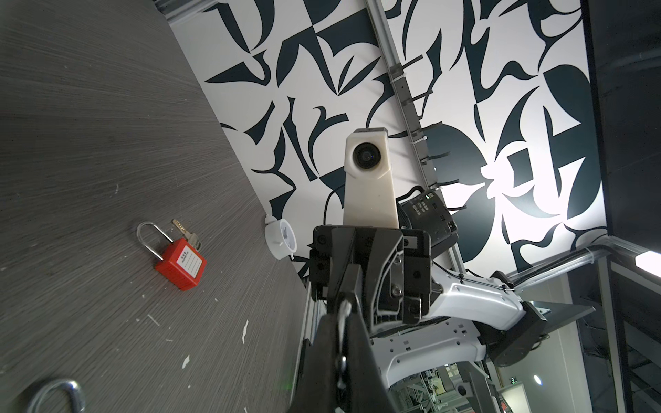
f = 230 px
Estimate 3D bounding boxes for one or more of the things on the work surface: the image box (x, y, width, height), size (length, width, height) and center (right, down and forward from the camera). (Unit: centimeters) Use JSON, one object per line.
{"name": "red padlock", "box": [137, 222, 70, 69], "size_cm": [8.5, 3.6, 2.1], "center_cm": [-18.8, 5.2, 28.0]}

